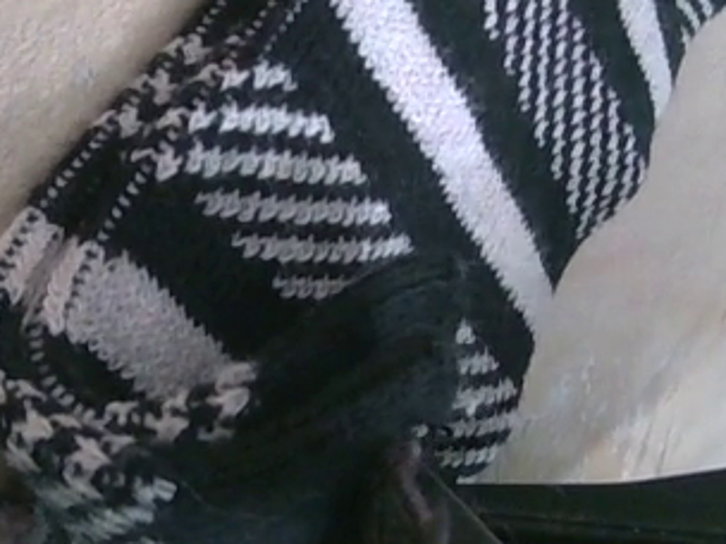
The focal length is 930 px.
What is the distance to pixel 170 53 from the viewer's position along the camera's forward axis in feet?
0.299

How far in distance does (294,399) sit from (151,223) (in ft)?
0.070

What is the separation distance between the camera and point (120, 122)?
87 millimetres

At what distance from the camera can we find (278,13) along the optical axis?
0.092 m

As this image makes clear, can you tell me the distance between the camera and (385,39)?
0.105 meters

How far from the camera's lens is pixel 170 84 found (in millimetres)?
89

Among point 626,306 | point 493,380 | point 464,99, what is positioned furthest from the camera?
point 626,306

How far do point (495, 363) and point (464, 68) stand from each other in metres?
0.044

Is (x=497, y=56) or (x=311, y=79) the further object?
(x=497, y=56)

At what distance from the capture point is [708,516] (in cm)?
12.1

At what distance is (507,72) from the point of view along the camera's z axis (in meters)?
0.125

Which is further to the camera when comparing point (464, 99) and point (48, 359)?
point (464, 99)

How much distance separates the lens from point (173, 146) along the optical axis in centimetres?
8.6

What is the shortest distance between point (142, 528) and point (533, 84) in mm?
81

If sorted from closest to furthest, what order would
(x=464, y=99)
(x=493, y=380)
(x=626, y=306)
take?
1. (x=464, y=99)
2. (x=493, y=380)
3. (x=626, y=306)

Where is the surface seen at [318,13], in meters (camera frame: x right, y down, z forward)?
(-0.004, -0.027, 0.095)

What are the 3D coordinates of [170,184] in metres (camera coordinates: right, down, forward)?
(-0.018, -0.008, 0.087)

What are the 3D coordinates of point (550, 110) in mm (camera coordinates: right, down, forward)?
(26, -23, 135)

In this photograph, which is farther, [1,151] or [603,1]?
[603,1]

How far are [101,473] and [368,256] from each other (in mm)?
46

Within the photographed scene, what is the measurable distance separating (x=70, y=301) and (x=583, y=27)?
0.087 m

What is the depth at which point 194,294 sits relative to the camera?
0.093 meters

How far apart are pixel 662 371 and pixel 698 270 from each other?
0.082 feet
